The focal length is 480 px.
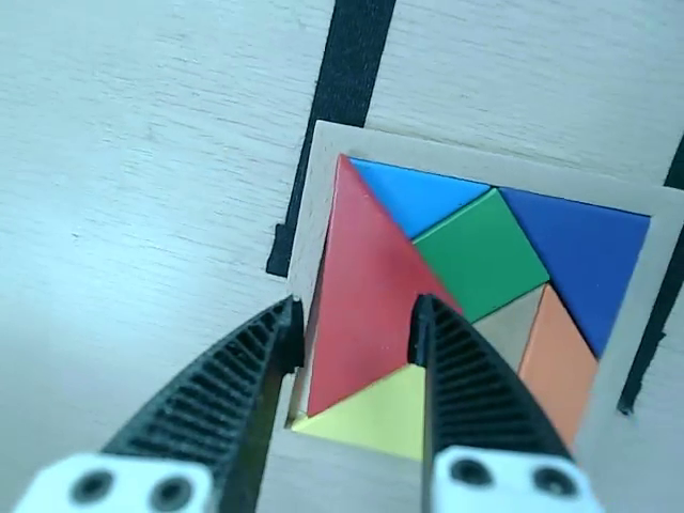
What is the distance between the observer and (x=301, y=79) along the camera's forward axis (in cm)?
16.5

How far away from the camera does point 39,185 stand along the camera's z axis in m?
0.184

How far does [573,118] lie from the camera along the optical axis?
15.7cm

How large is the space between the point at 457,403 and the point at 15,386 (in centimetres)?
18.9

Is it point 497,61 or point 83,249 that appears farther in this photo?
point 83,249

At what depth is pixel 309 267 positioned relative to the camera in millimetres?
173

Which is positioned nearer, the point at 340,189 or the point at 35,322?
the point at 340,189

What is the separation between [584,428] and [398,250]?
0.095 m

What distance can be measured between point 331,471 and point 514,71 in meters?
0.159

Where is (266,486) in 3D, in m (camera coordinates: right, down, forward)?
(-0.028, 0.095, 0.194)

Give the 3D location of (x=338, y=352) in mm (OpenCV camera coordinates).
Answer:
(1, 36, 172)

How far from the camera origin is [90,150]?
7.05 inches

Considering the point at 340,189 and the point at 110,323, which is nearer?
the point at 340,189

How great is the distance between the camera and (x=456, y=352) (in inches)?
4.31

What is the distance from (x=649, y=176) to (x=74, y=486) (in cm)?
17.5

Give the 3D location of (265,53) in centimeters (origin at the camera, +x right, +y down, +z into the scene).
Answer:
(-2.4, -6.6, 16.5)

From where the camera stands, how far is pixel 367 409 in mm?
177

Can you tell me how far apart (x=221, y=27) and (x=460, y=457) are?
0.496 feet

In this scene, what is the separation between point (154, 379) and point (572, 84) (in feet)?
0.603

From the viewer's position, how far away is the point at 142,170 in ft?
0.582

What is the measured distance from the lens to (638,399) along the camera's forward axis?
0.567 ft
